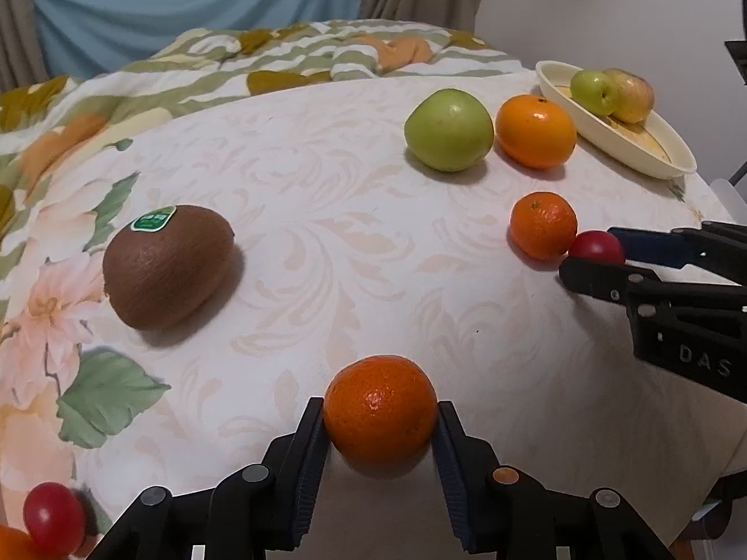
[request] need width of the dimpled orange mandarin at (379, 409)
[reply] 36 mm or so.
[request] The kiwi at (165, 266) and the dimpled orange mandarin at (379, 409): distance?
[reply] roughly 96 mm
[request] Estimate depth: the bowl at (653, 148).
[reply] Looks like 270 mm.
